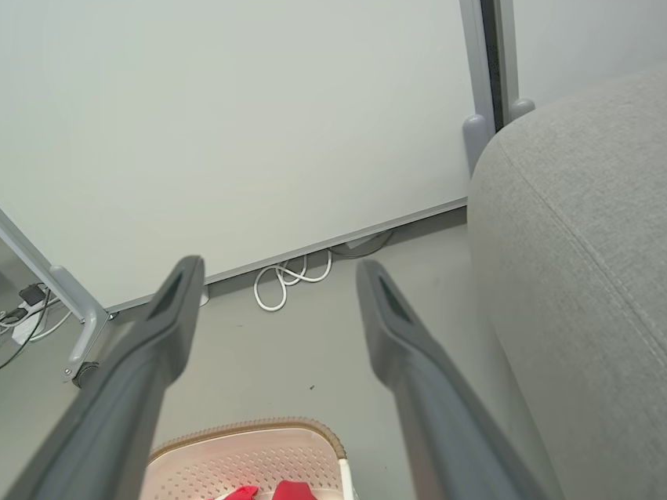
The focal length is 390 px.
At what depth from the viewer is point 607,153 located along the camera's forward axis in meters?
0.328

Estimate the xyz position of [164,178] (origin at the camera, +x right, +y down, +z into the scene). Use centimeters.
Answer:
(-33.5, -14.3, 72.6)

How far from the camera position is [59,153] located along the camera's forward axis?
67.3 cm

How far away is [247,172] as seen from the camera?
73.4cm

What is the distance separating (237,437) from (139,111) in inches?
22.09

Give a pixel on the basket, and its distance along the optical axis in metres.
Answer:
[247, 456], 0.487 metres

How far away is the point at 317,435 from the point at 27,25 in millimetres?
749

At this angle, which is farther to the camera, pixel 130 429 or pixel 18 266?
pixel 18 266

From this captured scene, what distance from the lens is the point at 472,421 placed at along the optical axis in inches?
2.58

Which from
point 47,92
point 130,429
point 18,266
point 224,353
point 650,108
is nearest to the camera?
point 130,429

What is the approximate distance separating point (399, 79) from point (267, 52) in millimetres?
223

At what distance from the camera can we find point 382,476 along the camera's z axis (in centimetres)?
52.6

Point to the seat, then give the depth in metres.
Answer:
(639, 244), 0.261 metres

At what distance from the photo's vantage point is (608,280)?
0.862 feet

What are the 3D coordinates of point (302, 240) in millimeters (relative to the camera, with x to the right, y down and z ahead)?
(-71, -21, 844)

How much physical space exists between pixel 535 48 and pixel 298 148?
418mm

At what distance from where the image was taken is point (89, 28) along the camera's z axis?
55.8 cm

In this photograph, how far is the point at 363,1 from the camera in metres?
0.583

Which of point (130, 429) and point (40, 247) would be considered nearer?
point (130, 429)
